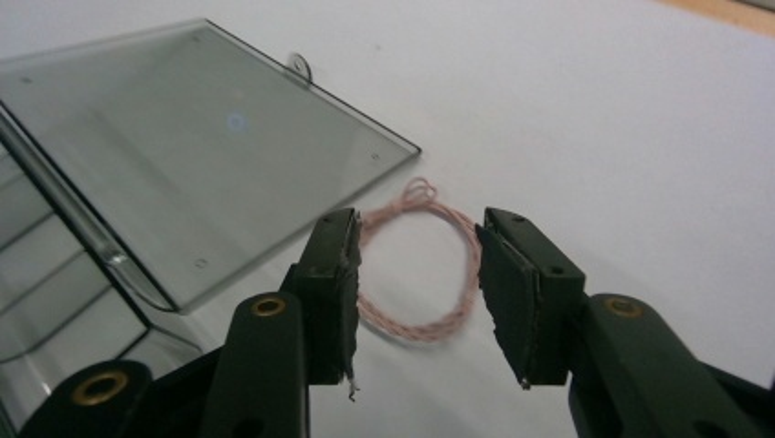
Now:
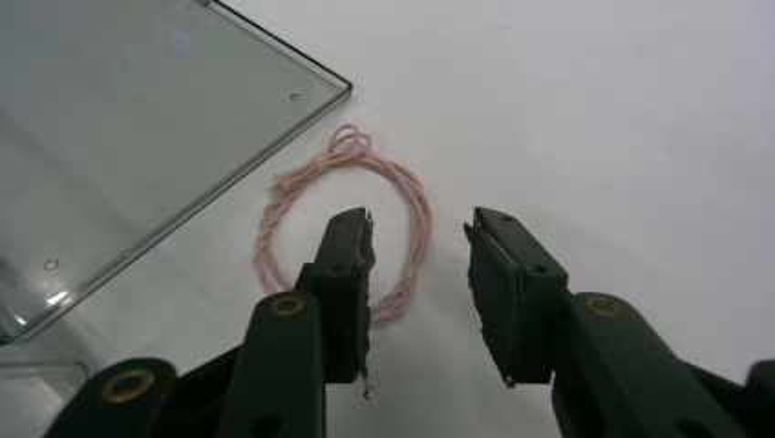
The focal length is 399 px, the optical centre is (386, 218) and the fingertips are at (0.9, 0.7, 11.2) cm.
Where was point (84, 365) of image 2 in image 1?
[200, 349]
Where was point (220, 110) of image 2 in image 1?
[314, 164]
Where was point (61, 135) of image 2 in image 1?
[188, 177]
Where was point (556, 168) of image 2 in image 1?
[590, 219]
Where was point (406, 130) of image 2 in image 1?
[465, 186]
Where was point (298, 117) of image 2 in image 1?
[377, 172]
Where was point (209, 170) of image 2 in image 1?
[304, 209]
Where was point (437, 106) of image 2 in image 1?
[490, 169]
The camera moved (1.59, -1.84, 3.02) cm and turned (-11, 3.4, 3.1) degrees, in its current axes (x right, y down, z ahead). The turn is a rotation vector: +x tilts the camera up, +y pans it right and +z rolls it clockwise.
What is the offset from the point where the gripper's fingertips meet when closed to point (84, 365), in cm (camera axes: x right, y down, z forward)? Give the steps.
Match in image 1: (200, 349)
Lens distortion: small
With the camera's turn undone = (200, 349) rotated by (11, -3.4, -3.1) degrees = (185, 281)
Disparity in x = 185 - 84 = 101 px
Pixels from centre = 185 - 386 = -201 px
Depth = (focal length · move right - pixels from centre · move ahead) / disparity = (399 · 1.59 - (-201) · 3.02) / 101 = (634.41 - (-607.02)) / 101 = 1241.43 / 101 = 12.3 cm
Right of the camera = (x - centre x) · depth / focal length = (84 - 386) · 12.3 / 399 = -9.3 cm
Down from the camera = (y - centre y) · depth / focal length = (365 - 218) · 12.3 / 399 = 4.5 cm
Offset = (right, down, depth) - fingertips = (-9.3, 4.5, 12.3) - (0.9, 0.7, 11.2) = (-10.2, 3.8, 1.1) cm
If I closed now, would that point be between the fingertips? no
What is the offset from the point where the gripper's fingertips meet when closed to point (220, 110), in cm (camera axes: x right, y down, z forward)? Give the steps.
Match in image 1: (314, 164)
Lens distortion: small
With the camera's turn undone = (314, 164) rotated by (11, -3.4, -3.1) degrees = (280, 87)
Disparity in x = 280 - 220 = 60 px
Pixels from centre = 280 - 386 = -106 px
Depth = (focal length · move right - pixels from centre · move ahead) / disparity = (399 · 1.59 - (-106) · 3.02) / 60 = (634.41 - (-320.12)) / 60 = 954.53 / 60 = 15.9 cm
Right of the camera = (x - centre x) · depth / focal length = (220 - 386) · 15.9 / 399 = -6.6 cm
Down from the camera = (y - centre y) · depth / focal length = (110 - 218) · 15.9 / 399 = -4.3 cm
Offset = (right, down, depth) - fingertips = (-6.6, -4.3, 15.9) - (0.9, 0.7, 11.2) = (-7.5, -5.0, 4.7) cm
If I closed now, would that point be between the fingertips? no
